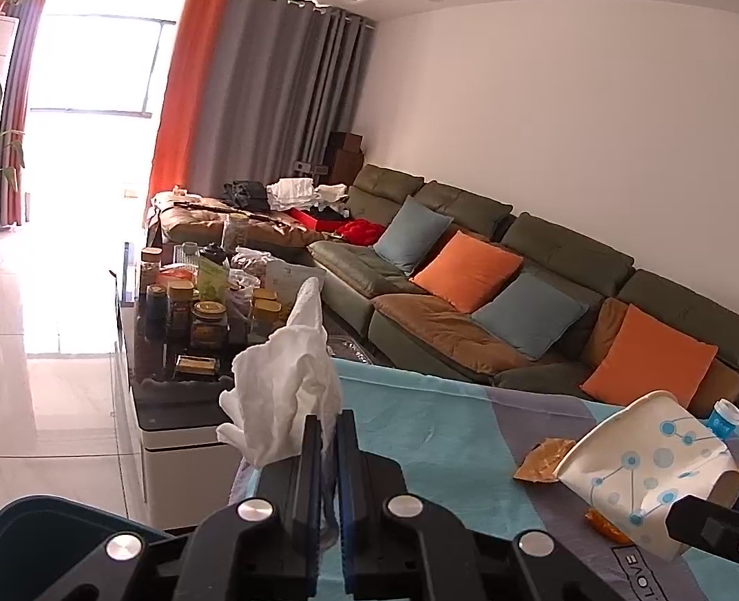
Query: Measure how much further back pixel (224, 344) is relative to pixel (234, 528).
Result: around 0.96 m
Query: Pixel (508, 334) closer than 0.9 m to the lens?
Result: no
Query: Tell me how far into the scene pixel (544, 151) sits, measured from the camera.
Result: around 2.20 m
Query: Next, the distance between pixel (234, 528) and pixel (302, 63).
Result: around 4.02 m
